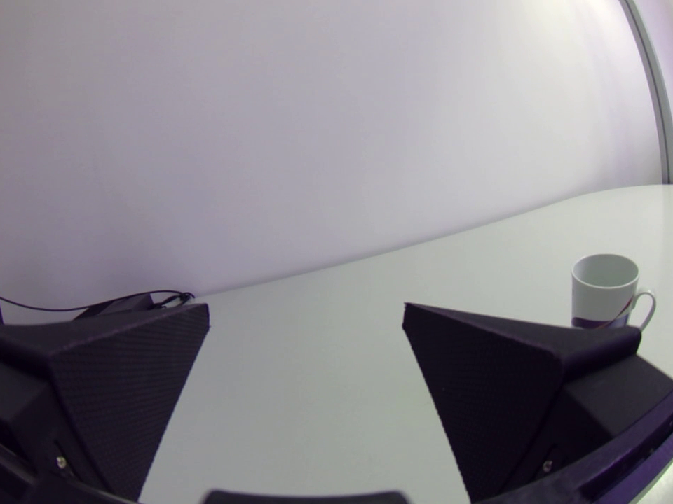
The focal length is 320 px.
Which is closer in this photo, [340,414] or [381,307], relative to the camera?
[340,414]

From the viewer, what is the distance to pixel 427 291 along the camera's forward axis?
21.26 inches

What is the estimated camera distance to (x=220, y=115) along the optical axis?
698mm

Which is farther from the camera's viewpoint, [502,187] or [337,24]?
[502,187]

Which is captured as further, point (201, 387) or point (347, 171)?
point (347, 171)

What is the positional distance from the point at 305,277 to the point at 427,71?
611 mm

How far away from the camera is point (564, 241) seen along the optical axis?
0.539 metres

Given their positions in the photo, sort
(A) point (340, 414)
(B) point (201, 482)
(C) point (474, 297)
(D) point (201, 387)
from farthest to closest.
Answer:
1. (C) point (474, 297)
2. (D) point (201, 387)
3. (A) point (340, 414)
4. (B) point (201, 482)

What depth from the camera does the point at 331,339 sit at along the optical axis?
476mm

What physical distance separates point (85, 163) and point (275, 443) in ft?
2.988

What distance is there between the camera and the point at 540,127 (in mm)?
740

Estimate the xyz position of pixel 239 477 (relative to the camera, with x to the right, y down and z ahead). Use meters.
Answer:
(-0.086, 0.222, 0.243)

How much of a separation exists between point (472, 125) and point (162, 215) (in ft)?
2.831

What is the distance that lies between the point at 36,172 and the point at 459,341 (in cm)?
121.9

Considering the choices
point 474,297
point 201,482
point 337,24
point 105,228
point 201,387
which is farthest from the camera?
point 105,228

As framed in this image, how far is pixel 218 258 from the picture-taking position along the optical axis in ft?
2.636

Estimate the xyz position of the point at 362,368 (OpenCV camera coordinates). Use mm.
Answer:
(35, 148, 386)

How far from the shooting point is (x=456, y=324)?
0.265 feet

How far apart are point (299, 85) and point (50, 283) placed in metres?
1.084

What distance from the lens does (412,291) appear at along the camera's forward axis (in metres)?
0.559

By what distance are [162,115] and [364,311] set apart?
68.6 centimetres

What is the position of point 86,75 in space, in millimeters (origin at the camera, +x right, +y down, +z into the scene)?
(-727, -516, 611)

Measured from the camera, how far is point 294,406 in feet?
1.124
